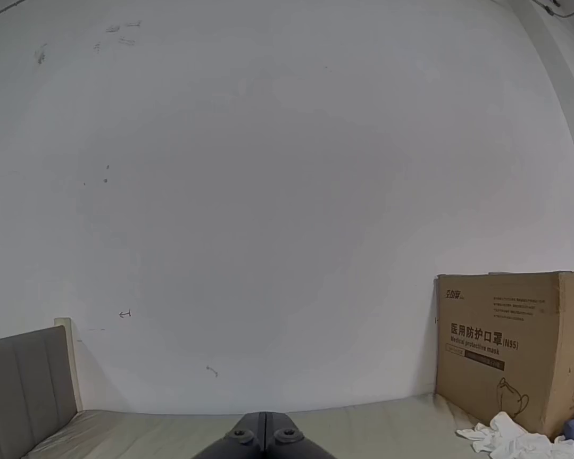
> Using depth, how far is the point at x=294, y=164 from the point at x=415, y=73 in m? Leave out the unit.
0.83
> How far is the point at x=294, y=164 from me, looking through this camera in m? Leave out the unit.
1.17
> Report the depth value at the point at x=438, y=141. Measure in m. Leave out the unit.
1.27
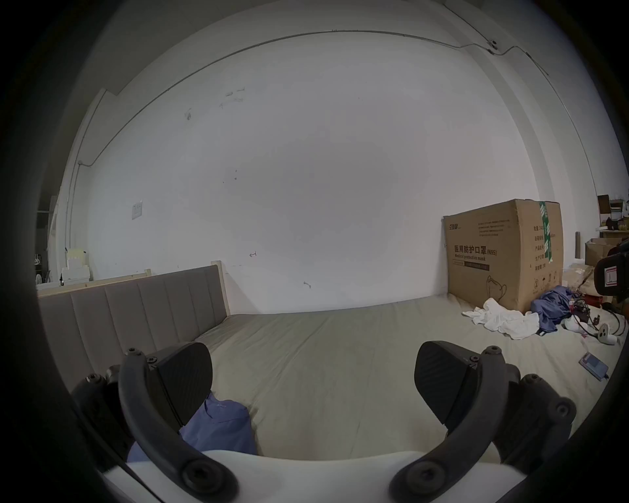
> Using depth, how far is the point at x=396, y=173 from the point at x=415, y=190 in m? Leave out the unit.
0.16
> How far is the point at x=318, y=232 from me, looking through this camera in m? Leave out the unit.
1.11
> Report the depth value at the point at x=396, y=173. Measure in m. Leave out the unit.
1.03
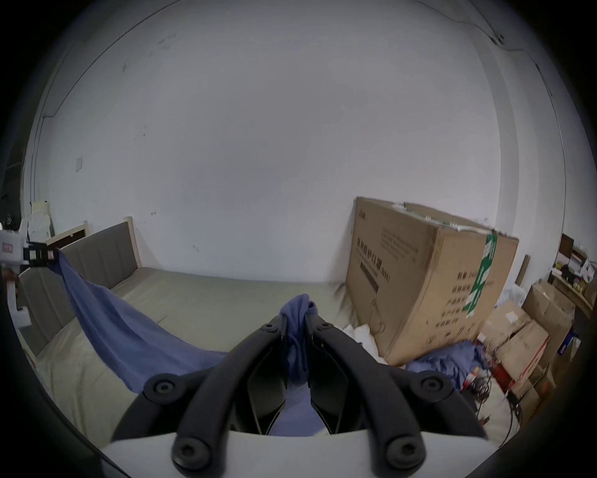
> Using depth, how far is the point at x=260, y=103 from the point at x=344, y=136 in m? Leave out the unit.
0.47
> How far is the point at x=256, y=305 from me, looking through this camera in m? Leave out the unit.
0.78
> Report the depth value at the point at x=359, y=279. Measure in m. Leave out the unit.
0.79
